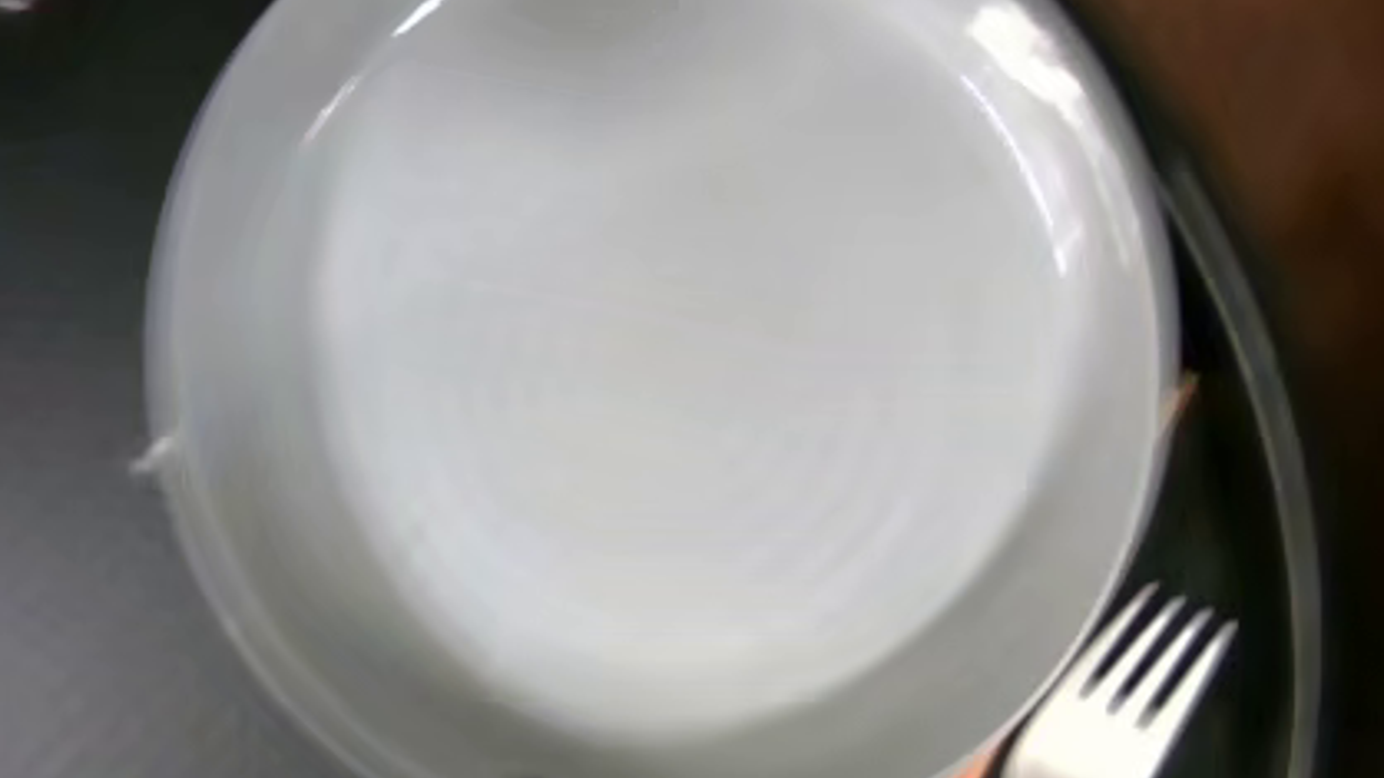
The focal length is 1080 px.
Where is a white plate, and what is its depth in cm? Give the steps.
Pixel: (663, 299)
Opposite edges: (150, 362), (1173, 362)
Apparent size = 1173 - 150 = 1023 px
Actual size ≈ 19.7 cm
Depth = focal length · actual size / apparent size = 1080 · 19.7 / 1023 = 20.8 cm
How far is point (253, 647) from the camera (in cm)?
20.9
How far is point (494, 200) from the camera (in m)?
0.214
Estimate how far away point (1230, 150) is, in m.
0.201
